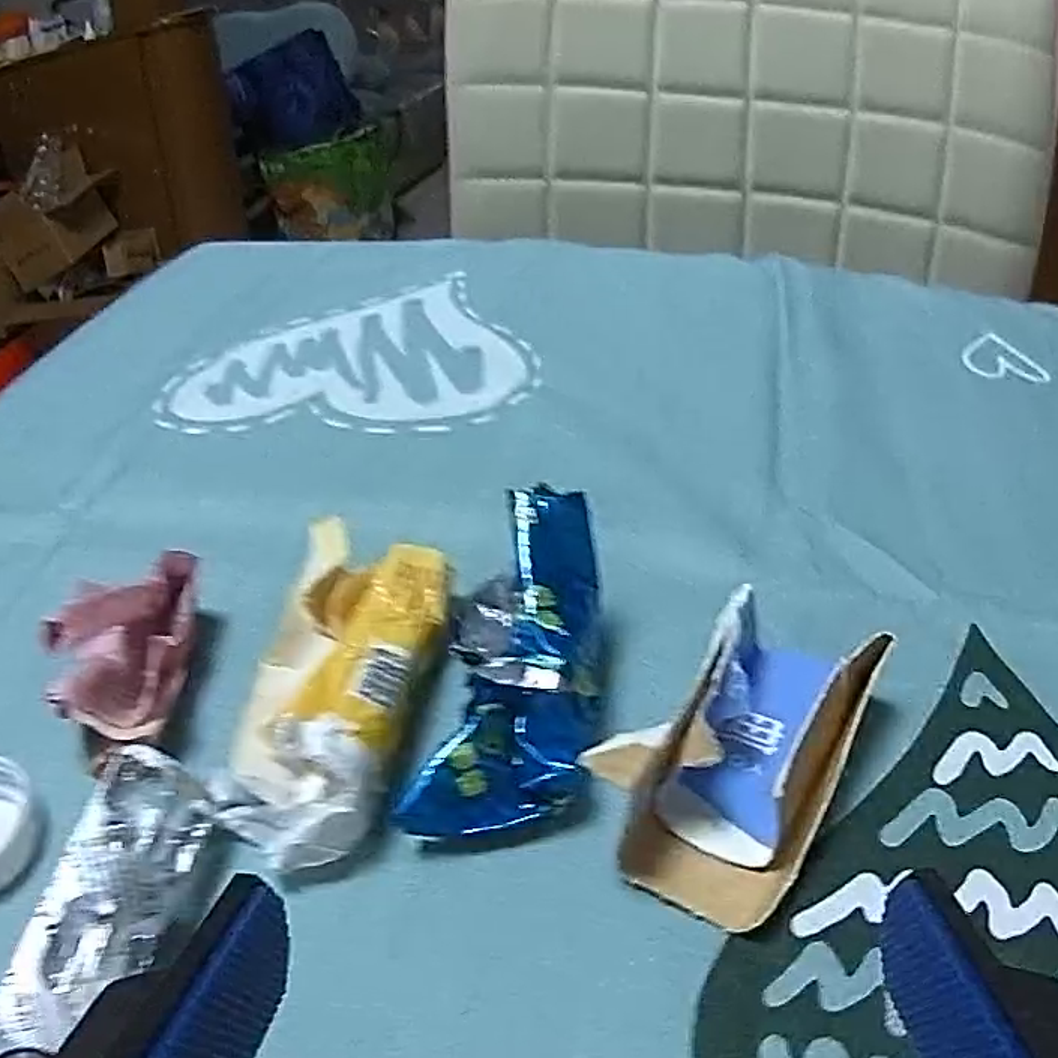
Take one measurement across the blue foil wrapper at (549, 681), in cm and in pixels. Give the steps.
True size ≈ 3.6 cm
Edge pixels: (455, 650), (600, 699)
Size in pixels = √((600 - 455)² + (699 - 650)²) = 153 px
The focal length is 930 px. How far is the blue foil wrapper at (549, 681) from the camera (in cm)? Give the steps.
Distance from the camera = focal length · true size / size in pixels = 930 · 3.6 / 153 = 21.9 cm
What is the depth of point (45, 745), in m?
0.23
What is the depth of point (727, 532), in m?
0.28
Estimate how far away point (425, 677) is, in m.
0.24
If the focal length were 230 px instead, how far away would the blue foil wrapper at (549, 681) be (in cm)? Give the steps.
Distance from the camera = focal length · true size / size in pixels = 230 · 3.6 / 153 = 5.4 cm
